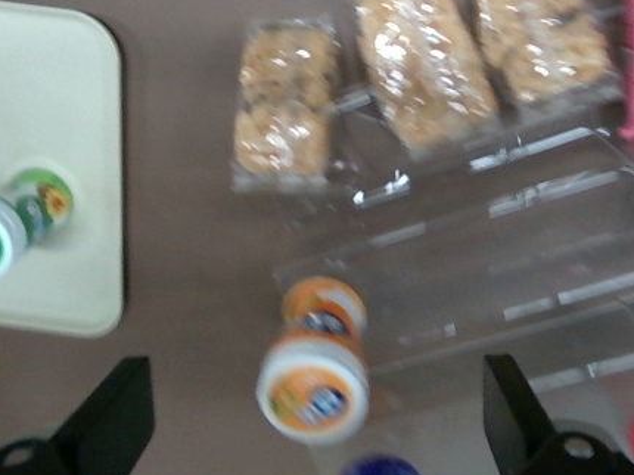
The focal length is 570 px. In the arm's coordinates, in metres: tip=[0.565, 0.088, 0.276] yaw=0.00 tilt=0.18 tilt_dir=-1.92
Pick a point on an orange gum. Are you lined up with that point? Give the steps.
Orange gum: pixel (313, 378)
Where the gripper would land: (369, 127)
Offset right in the image ≈ -0.023 m
Offset up in the image ≈ -0.090 m
Image right, in the arm's axes = (cos(yaw), sin(yaw)) = (cos(0.00), sin(0.00)) = (1.000, 0.000)
Image up, in the arm's axes = (-sin(yaw), cos(yaw)) = (0.000, 1.000)
Move = offset right * image right + offset up * image up = -0.023 * (1.000, 0.000) + (-0.090) * (0.000, 1.000) = (-0.023, -0.090) m
New position = tip + move = (0.565, 0.088) + (-0.023, -0.090) = (0.542, -0.002) m
Distance to move = sqrt((-0.023)^2 + (-0.090)^2) = 0.093 m
Lined up (within 0.02 m)? 0.093 >= 0.02, so no
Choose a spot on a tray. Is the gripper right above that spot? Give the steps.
Tray: pixel (30, 92)
Where the gripper would land: (369, 127)
Offset right in the image ≈ -0.255 m
Offset up in the image ≈ 0.030 m
Image right, in the arm's axes = (cos(yaw), sin(yaw)) = (cos(0.00), sin(0.00)) = (1.000, 0.000)
Image up, in the arm's axes = (-sin(yaw), cos(yaw)) = (0.000, 1.000)
Move = offset right * image right + offset up * image up = -0.255 * (1.000, 0.000) + 0.030 * (0.000, 1.000) = (-0.255, 0.030) m
New position = tip + move = (0.565, 0.088) + (-0.255, 0.030) = (0.310, 0.118) m
Distance to move = sqrt((-0.255)^2 + 0.030^2) = 0.257 m
Lined up (within 0.02 m)? 0.257 >= 0.02, so no
